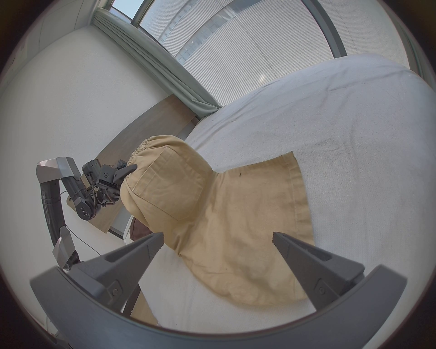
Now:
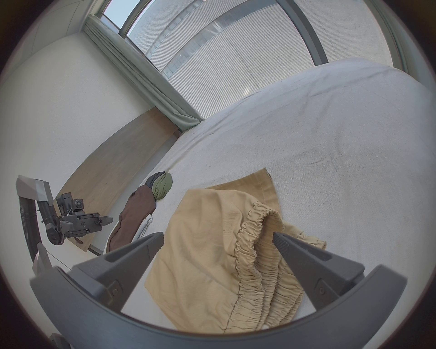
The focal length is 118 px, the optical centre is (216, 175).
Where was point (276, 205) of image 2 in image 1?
[300, 182]
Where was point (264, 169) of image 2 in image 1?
[291, 152]
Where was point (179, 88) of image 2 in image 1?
[196, 75]
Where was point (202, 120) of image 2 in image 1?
[220, 107]
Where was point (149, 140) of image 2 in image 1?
[168, 127]
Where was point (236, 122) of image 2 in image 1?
[258, 111]
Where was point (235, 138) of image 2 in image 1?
[258, 125]
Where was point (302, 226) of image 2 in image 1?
[321, 198]
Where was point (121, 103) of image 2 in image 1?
[139, 91]
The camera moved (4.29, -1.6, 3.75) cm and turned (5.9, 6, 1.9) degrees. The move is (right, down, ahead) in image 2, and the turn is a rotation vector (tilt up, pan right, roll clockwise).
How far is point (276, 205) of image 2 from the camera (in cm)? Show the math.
In image 1: (300, 182)
Lens distortion: too large to triangulate
Depth ≈ 15.2 cm
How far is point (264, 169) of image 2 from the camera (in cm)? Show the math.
In image 1: (291, 152)
Lens distortion: too large to triangulate
Depth ≈ 18.3 cm
